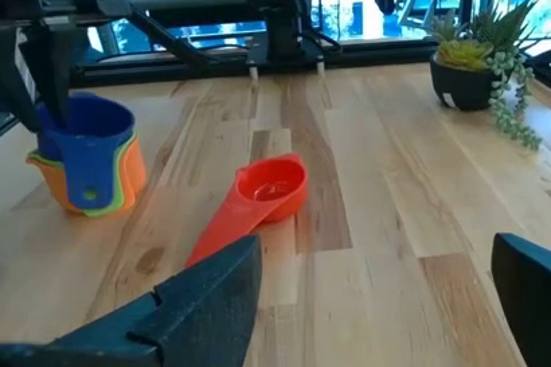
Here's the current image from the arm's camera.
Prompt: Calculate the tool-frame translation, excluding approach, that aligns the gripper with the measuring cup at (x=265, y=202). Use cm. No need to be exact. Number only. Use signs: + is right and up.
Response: -7, -8

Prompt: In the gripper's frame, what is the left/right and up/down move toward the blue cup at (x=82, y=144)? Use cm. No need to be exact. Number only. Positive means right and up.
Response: -21, -4

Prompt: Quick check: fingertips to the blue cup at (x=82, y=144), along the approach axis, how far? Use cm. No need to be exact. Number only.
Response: 23

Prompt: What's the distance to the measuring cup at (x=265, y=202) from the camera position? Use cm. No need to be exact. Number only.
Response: 34

